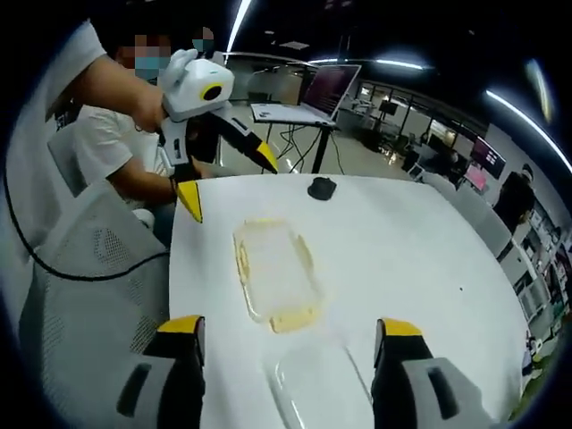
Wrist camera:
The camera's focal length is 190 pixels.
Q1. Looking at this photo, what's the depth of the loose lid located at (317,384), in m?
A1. 0.163 meters

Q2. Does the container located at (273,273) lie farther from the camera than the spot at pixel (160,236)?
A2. no

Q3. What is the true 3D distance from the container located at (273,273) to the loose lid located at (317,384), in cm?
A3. 17.4 centimeters

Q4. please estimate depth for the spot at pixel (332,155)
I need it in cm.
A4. 286.7 centimeters

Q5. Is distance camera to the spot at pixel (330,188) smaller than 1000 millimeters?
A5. yes

